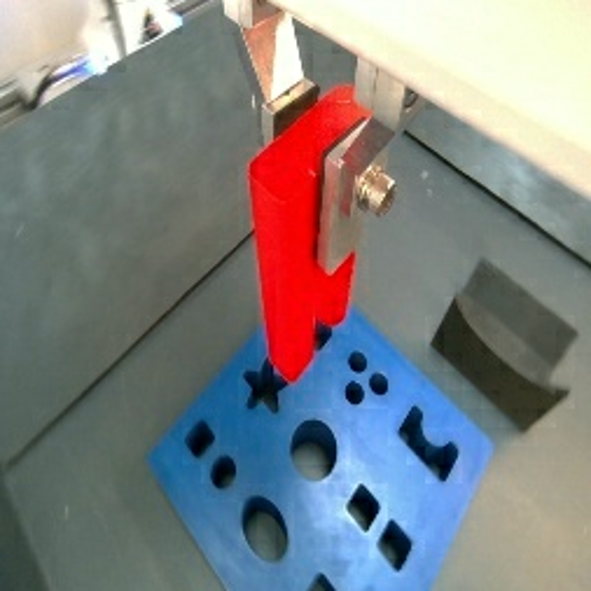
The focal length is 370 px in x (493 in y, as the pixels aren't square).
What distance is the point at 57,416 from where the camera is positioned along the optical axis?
0.388 m

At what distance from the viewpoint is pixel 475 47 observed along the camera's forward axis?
67 millimetres

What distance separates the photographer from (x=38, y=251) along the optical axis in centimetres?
37.2

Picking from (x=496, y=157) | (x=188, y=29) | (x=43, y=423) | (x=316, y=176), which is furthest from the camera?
(x=496, y=157)

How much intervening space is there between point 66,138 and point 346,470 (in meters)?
0.401

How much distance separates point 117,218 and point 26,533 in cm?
25.5

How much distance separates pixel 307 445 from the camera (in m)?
0.383

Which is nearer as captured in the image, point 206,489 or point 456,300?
point 206,489

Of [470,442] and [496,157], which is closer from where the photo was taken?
[470,442]

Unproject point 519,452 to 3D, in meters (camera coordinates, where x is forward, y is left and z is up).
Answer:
(0.391, -0.239, -0.125)

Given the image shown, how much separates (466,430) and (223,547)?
23.5 centimetres

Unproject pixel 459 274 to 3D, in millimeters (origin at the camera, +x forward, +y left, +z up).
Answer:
(494, -219, 21)

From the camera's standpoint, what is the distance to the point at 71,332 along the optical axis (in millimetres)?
386

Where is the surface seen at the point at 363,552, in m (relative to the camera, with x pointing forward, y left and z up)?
(0.301, -0.056, -0.160)

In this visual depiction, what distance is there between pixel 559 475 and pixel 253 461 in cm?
31.8

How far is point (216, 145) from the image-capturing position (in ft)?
1.542

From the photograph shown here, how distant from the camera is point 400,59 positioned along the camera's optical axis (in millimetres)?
76

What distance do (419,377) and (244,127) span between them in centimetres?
32.4

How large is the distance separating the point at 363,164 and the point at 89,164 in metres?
0.394

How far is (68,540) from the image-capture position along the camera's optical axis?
341 mm

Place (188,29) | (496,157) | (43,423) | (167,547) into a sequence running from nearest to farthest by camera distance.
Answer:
(167,547) → (43,423) → (188,29) → (496,157)

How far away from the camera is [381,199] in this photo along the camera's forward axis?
11.4 centimetres

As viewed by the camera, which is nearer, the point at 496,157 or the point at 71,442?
the point at 71,442
